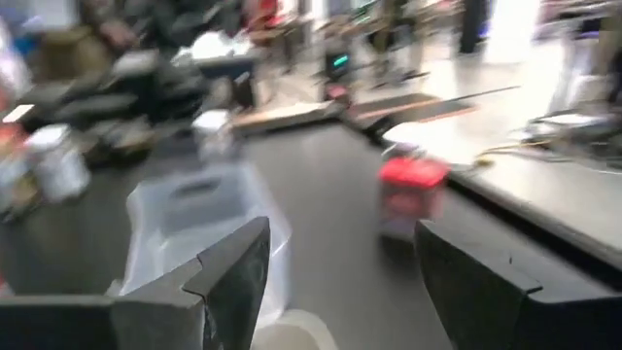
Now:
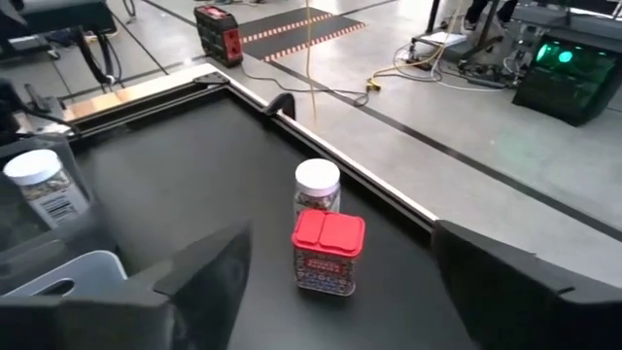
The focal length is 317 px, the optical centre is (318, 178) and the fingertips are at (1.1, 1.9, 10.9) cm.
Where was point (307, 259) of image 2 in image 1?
[391, 196]
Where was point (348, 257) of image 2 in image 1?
[424, 187]
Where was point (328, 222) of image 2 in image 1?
[410, 167]
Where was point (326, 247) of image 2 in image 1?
[407, 178]
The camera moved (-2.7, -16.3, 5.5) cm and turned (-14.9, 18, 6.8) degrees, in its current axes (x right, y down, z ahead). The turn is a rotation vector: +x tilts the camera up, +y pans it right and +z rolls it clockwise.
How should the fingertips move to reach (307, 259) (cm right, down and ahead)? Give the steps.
In image 1: (391, 196)
Lens distortion: small
Without the rotation = (391, 196) rotated by (14.9, -18, -6.8) degrees = (287, 110)
Shift in y = 110 − 259 = -149 px
Pixels from centre = 110 − 178 = -68 px
Depth = (focal length × move down − pixels from centre × move ahead) / shift = (317 × (-16.3) − (-68) × 5.5) / (-149) = (-5167.1 − (-374)) / (-149) = -4793.1 / (-149) = 32.2 cm
Right of the camera = (x − centre x) × depth / focal length = (307 − 318) × 32.2 / 317 = -1.1 cm
Down from the camera = (y − centre y) × depth / focal length = (259 − 178) × 32.2 / 317 = 8.2 cm
From the fingertips = (right, down, depth) − fingertips = (-1.1, 8.2, 32.2) − (1.1, 1.9, 10.9) = (-2.2, 6.3, 21.3) cm
Between the fingers? no
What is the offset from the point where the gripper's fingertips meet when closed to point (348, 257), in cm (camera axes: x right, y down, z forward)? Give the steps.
In image 1: (424, 187)
Lens distortion: small
Without the rotation = (424, 187) rotated by (14.9, -18, -6.8) degrees = (317, 98)
Shift in y = 98 − 257 = -159 px
Pixels from centre = 98 − 178 = -80 px
Depth = (focal length × move down − pixels from centre × move ahead) / shift = (317 × (-16.3) − (-80) × 5.5) / (-159) = (-5167.1 − (-440)) / (-159) = -4727.1 / (-159) = 29.7 cm
Right of the camera = (x − centre x) × depth / focal length = (348 − 318) × 29.7 / 317 = 2.8 cm
Down from the camera = (y − centre y) × depth / focal length = (257 − 178) × 29.7 / 317 = 7.4 cm
From the fingertips = (right, down, depth) − fingertips = (2.8, 7.4, 29.7) − (1.1, 1.9, 10.9) = (1.7, 5.5, 18.8) cm
Between the fingers? no
